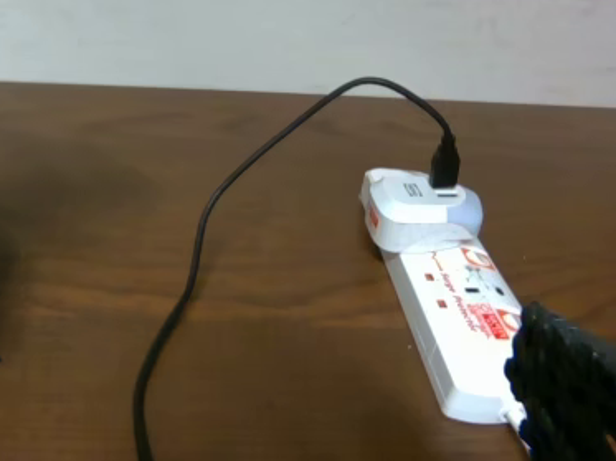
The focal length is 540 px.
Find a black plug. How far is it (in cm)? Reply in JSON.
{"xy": [446, 157], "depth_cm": 33.3}
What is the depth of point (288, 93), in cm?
61.3
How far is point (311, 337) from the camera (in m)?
0.309
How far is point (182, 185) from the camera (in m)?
0.443
